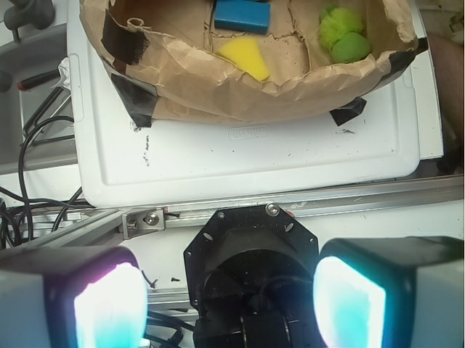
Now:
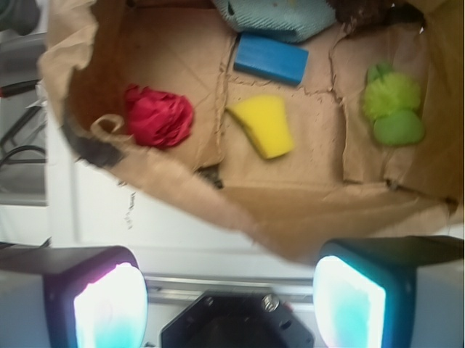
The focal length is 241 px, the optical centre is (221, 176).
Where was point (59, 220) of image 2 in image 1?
[87, 168]
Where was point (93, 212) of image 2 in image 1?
[115, 157]
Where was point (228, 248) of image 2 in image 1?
[231, 169]
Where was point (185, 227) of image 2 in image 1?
[193, 157]
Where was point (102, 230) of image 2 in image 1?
[124, 170]
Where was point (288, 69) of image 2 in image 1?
[256, 19]
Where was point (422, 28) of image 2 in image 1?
out of view
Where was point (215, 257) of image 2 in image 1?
[221, 179]
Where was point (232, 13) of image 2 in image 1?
out of view
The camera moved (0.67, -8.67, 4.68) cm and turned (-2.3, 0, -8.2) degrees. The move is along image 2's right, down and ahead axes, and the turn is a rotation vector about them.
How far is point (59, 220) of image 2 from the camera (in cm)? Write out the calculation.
In image 1: (87, 168)
Lens distortion: too large to triangulate
Estimated depth ≈ 23.1 cm
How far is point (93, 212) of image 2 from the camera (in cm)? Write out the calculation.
In image 1: (115, 157)
Lens distortion: small
Corrected for the turn = (115, 157) rotated by (2.3, 0, 8.2) degrees = (119, 132)
Shift in y = 132 - 212 = -80 px
Pixels from centre = 132 - 176 = -44 px
Depth = (focal length × move down - pixels from centre × move ahead) / shift = (241 × (-8.67) - (-44) × 4.68) / (-80) = (-2089.47 - (-205.92)) / (-80) = -1883.55 / (-80) = 23.5 cm
